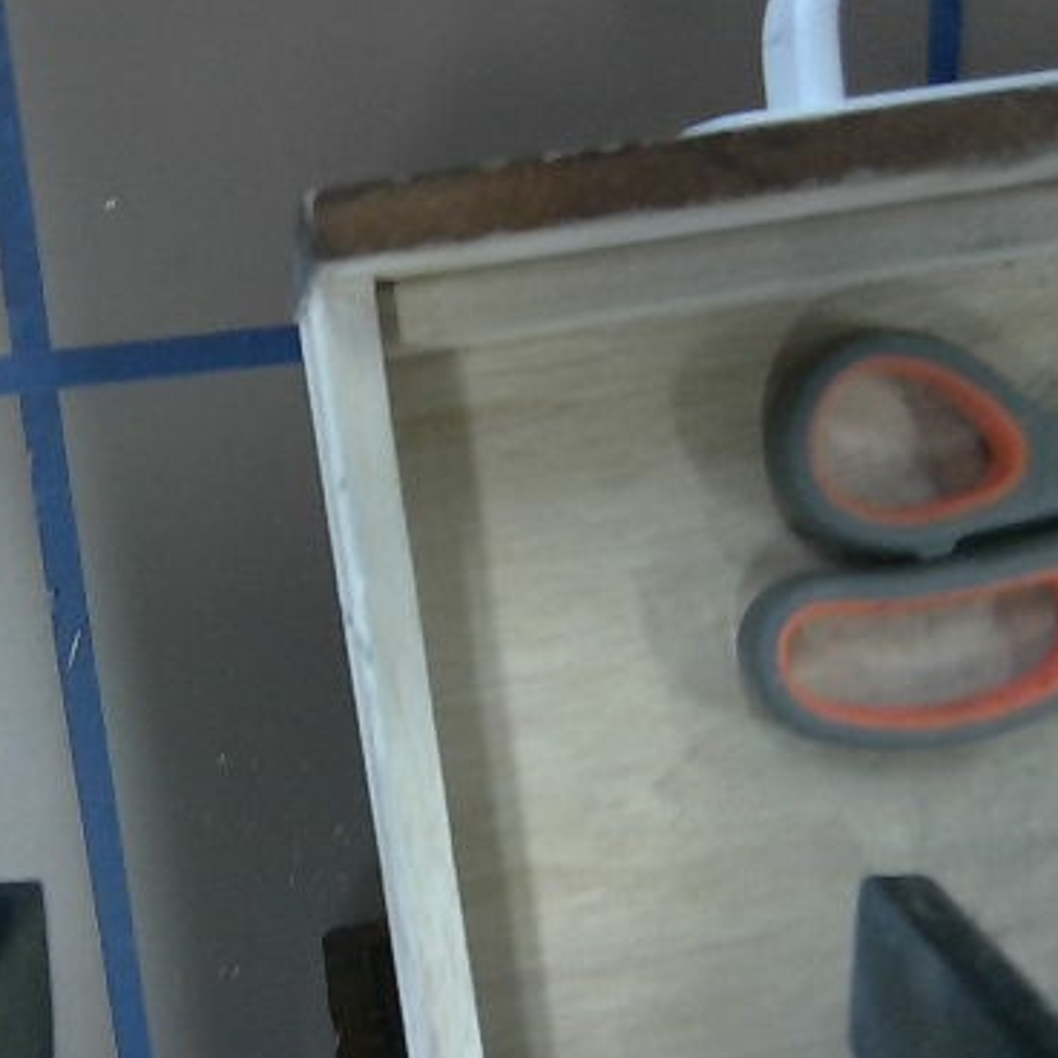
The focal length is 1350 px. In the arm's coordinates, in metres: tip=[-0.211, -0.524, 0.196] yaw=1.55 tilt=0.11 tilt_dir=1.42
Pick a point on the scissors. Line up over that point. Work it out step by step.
Scissors: pixel (1036, 527)
Going straight down, the gripper lands at: (400, 746)
Gap right in the image ≈ 0.127 m
Gap up in the image ≈ 0.022 m
Image right, in the arm's axes = (cos(yaw), sin(yaw)) = (cos(1.55), sin(1.55)) = (0.021, 1.000)
Image up, in the arm's axes = (-sin(yaw), cos(yaw)) = (-1.000, 0.021)
Move = gap right × image right + gap up × image up = 0.127 × (0.021, 1.000) + 0.022 × (-1.000, 0.021) = (-0.019, 0.127) m
Target = tip + move = (-0.211, -0.524) + (-0.019, 0.127) = (-0.230, -0.397) m
Length of the move = √((-0.019)² + 0.127²) = 0.128 m
Lined up already (within 0.02 m)? 0.128 ≥ 0.02, so no
